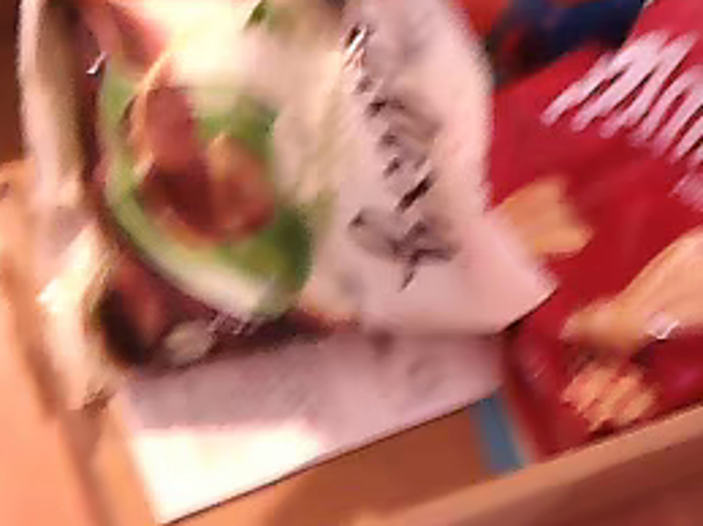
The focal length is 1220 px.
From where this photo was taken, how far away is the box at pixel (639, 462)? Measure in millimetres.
roughly 260 millimetres

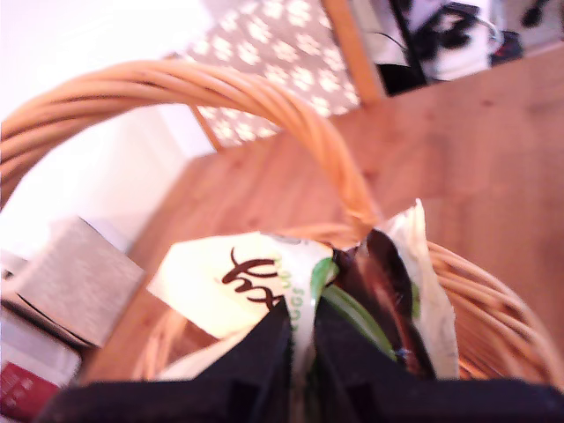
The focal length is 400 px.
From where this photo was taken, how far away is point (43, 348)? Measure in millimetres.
roughly 452 millimetres

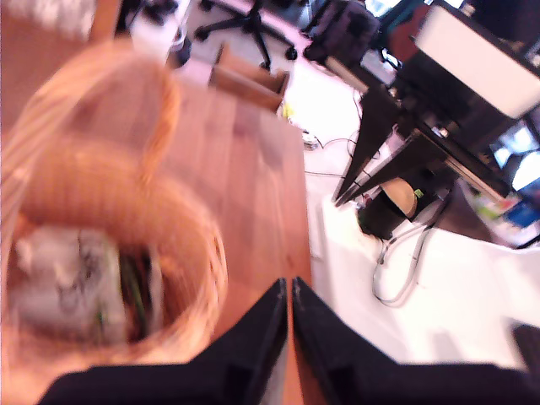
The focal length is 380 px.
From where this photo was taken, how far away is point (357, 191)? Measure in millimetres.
roughly 304 millimetres

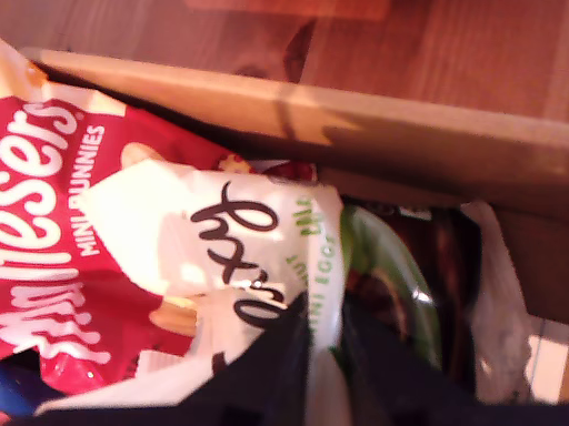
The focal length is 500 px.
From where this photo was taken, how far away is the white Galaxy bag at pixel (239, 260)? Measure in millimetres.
roughly 137 millimetres

